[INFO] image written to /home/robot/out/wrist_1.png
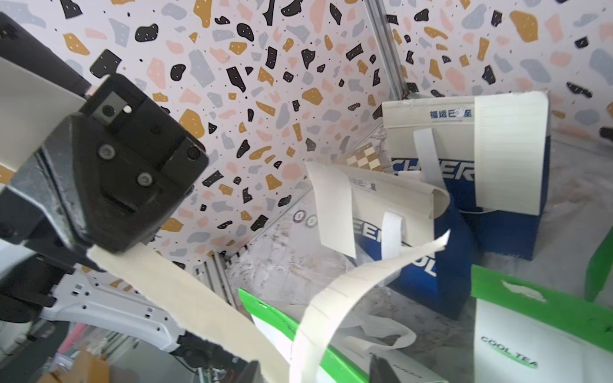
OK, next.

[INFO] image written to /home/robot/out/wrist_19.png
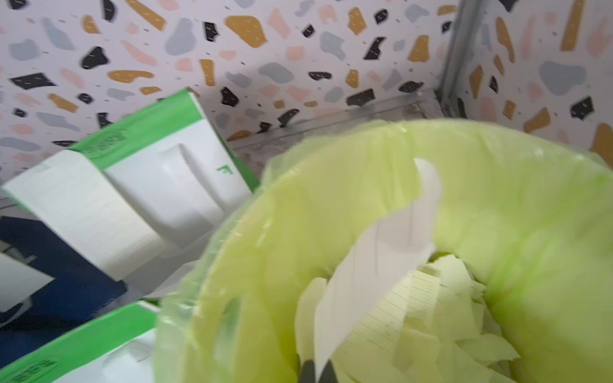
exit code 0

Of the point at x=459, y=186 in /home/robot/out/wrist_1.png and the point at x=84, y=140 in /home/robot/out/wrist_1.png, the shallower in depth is the point at x=84, y=140 in /home/robot/out/wrist_1.png.
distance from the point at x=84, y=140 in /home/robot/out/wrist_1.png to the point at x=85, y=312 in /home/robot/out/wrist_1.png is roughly 42 centimeters
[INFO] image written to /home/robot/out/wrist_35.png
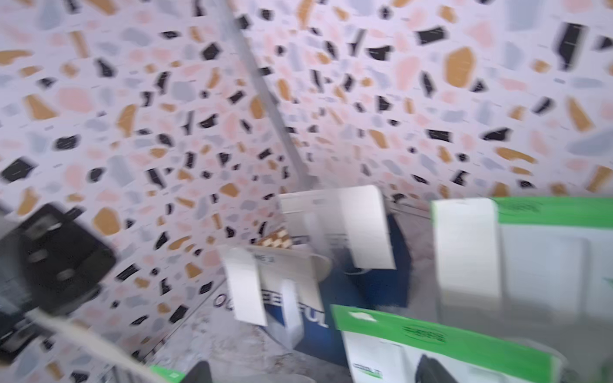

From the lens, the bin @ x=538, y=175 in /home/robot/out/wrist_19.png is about 17 centimeters away.
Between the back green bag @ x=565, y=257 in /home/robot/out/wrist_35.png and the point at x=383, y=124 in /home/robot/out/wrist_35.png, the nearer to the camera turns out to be the back green bag @ x=565, y=257 in /home/robot/out/wrist_35.png.
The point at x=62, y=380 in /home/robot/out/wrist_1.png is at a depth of 70 centimeters.
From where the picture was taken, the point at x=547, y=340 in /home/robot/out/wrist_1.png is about 20 centimeters away.
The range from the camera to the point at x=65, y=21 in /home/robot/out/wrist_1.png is 56 centimeters.
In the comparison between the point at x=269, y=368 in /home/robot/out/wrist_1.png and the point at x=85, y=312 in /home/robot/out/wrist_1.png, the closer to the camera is the point at x=269, y=368 in /home/robot/out/wrist_1.png.
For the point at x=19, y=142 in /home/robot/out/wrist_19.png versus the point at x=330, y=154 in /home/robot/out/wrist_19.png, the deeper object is the point at x=19, y=142 in /home/robot/out/wrist_19.png.
